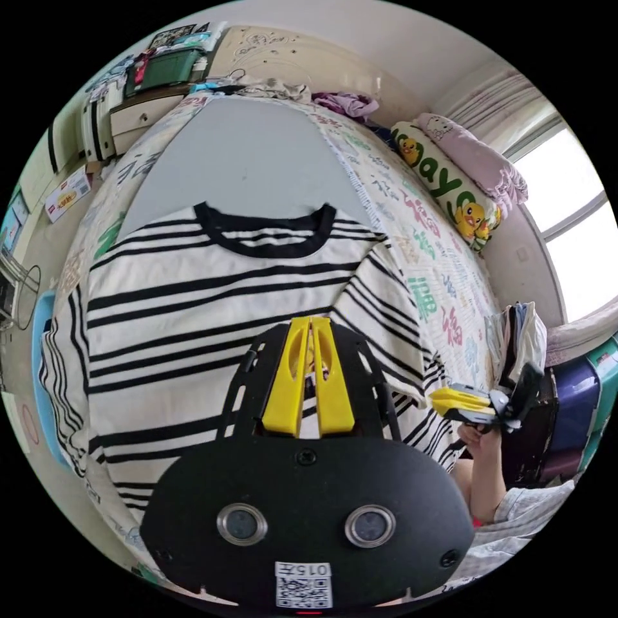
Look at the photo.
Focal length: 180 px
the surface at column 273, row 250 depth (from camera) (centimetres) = 22.7
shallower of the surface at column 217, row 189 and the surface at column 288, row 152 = surface at column 217, row 189
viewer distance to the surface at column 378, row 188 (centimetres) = 47.3
